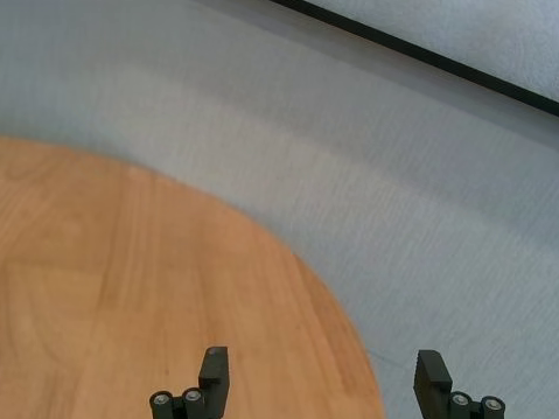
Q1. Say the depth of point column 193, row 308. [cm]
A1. Estimated at 38.9 centimeters.

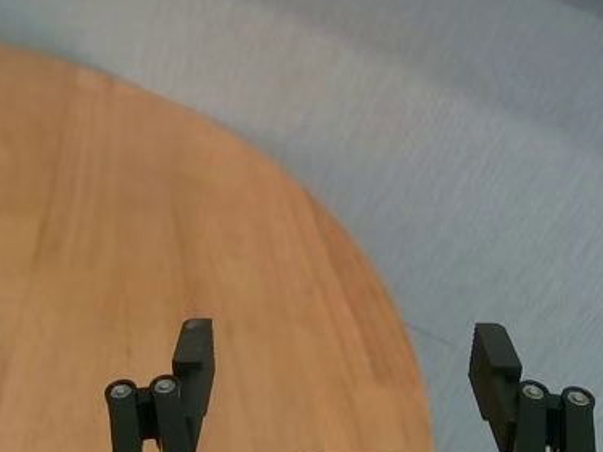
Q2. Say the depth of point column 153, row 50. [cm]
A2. Estimated at 56.6 centimeters.

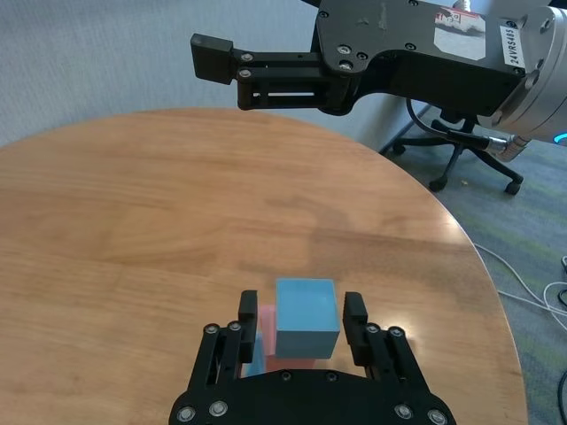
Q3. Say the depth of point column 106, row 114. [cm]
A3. Estimated at 53.3 centimeters.

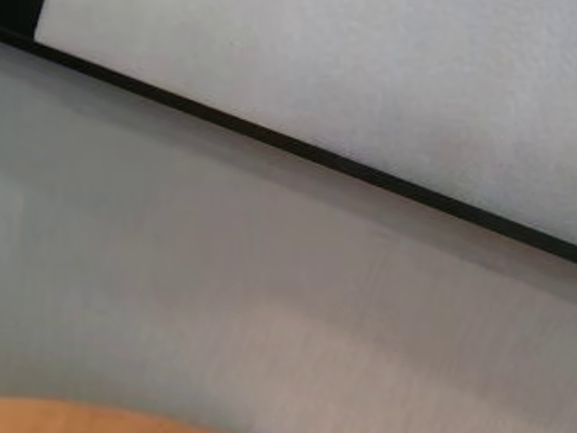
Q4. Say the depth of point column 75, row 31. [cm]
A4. Estimated at 58.7 centimeters.

